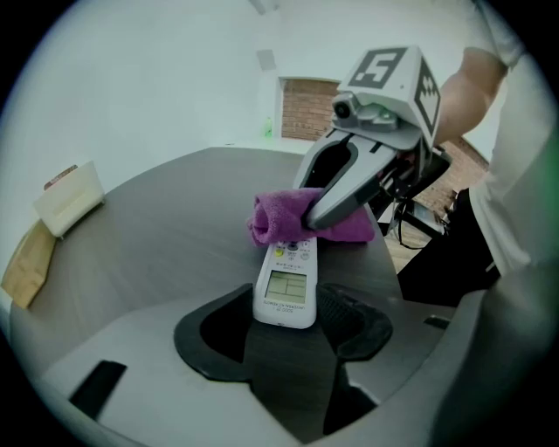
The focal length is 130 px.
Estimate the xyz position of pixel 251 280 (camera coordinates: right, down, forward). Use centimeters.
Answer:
(-3.0, 5.7, 11.9)

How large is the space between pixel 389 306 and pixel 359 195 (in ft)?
0.385

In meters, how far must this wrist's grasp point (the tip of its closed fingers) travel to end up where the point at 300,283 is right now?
0.014

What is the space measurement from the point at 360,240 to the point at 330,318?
124 mm

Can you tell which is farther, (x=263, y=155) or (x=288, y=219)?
(x=263, y=155)

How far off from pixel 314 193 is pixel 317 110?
5.485 ft

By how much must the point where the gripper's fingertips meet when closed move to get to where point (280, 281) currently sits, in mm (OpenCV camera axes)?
(-9, -6, -11)

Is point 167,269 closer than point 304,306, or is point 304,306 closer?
point 304,306

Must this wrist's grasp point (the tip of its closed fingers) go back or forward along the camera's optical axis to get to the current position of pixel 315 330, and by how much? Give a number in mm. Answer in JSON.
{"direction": "back", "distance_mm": 23}

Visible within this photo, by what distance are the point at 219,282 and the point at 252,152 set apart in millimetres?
612

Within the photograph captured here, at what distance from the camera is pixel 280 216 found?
0.096 meters

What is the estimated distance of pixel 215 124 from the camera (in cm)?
67.4

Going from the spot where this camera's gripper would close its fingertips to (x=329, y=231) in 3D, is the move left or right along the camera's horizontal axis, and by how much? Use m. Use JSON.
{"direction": "right", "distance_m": 0.044}

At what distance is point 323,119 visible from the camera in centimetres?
124.7

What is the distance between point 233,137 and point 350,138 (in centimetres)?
103.4

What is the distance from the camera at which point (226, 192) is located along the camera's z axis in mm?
252

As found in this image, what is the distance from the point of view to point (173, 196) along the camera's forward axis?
0.757ft

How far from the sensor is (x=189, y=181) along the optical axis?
0.295m

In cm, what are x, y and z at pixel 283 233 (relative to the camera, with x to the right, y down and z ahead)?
(0.1, 1.0, 10.3)

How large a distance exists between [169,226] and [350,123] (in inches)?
10.60

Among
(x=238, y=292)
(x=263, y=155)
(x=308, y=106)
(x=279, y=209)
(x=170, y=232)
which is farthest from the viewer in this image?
(x=308, y=106)

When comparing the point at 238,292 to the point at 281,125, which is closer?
the point at 238,292

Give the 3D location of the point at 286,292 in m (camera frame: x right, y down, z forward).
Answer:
(0.003, 0.054, 0.094)

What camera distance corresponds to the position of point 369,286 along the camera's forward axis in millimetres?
117

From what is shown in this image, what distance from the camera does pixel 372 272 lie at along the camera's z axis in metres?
0.130

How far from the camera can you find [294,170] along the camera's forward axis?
1.284 feet

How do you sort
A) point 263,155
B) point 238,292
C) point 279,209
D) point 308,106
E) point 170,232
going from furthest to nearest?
point 308,106
point 263,155
point 170,232
point 279,209
point 238,292
